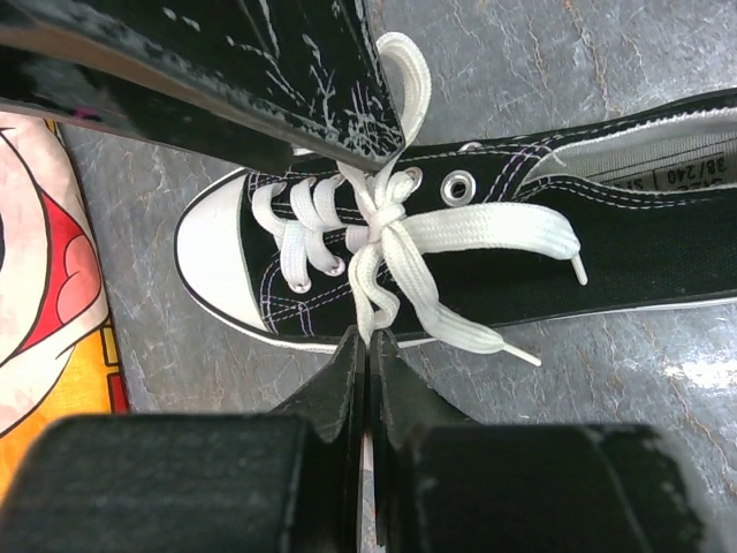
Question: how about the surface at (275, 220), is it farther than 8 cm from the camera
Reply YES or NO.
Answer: YES.

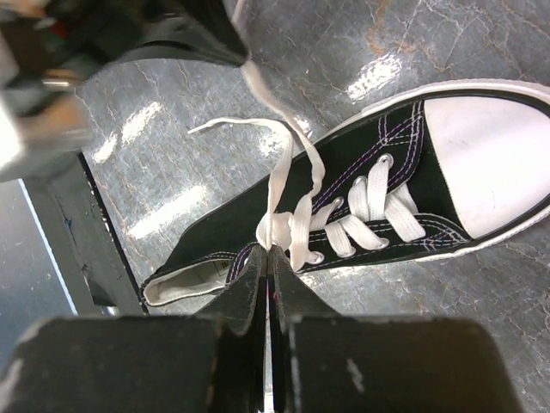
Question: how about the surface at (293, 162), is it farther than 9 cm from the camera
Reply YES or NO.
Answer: YES.

